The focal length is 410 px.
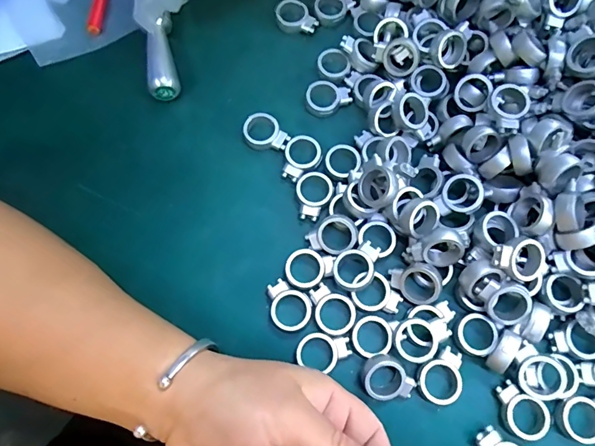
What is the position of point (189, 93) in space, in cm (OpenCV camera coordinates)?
(-8.1, -9.9, 31.4)

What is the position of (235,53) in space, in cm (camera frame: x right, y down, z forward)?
(-4.9, -13.5, 32.7)

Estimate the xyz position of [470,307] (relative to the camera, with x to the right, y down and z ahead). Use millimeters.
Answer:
(111, 54, 254)

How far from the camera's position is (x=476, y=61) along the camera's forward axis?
0.282 metres

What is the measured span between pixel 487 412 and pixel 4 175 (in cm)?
36.6

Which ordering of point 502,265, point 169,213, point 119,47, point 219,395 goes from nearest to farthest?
point 219,395, point 502,265, point 169,213, point 119,47

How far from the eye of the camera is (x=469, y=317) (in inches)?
9.95

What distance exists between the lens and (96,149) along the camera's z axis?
0.306m

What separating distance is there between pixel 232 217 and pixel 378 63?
0.158m

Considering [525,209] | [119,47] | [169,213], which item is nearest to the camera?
[525,209]

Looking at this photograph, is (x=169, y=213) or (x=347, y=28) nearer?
(x=169, y=213)

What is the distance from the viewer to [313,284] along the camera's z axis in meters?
0.263

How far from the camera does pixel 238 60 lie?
0.325 m

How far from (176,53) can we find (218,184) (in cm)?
10.8

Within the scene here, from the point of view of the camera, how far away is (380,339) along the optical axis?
0.258 metres

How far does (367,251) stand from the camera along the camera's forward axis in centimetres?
26.0

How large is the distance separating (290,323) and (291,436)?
0.076 m

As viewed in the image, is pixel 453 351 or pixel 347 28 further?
pixel 347 28

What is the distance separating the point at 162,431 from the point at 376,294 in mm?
145

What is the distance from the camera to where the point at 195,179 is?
11.70 inches

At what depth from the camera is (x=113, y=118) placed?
30.6 centimetres

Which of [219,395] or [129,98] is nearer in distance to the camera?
[219,395]

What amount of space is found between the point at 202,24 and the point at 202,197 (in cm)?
14.4
